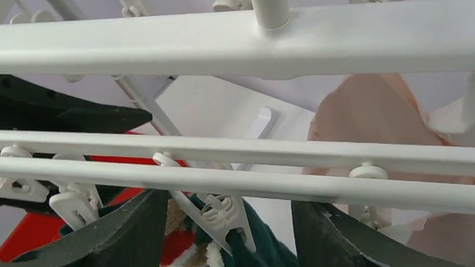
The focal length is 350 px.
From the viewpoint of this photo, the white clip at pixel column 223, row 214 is 6.8 in away.
